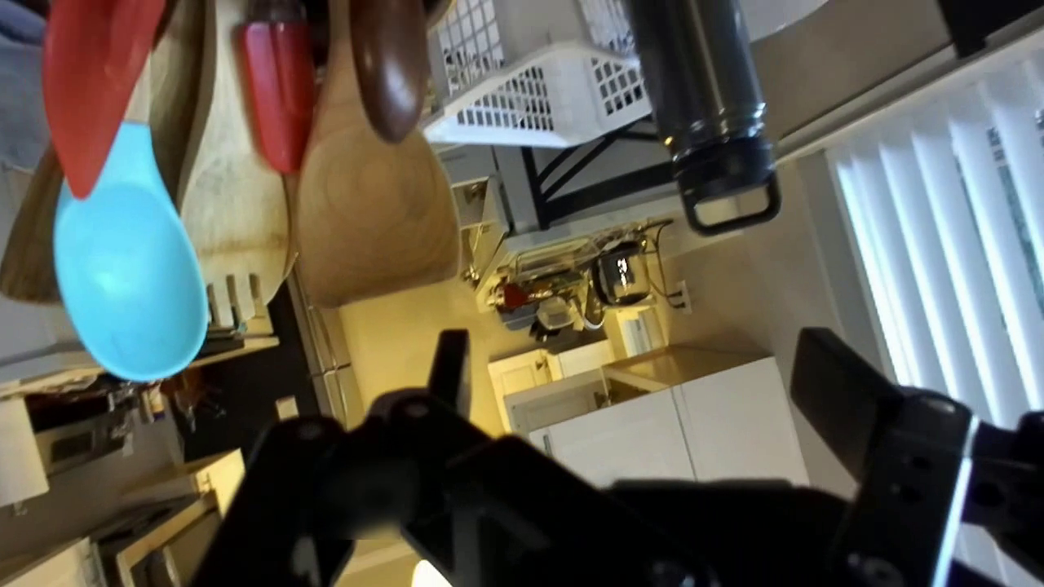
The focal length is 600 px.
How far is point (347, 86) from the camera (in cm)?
28.5
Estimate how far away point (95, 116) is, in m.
0.185
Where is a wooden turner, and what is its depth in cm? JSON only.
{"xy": [230, 192], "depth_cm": 28.2}
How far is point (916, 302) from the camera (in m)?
1.144
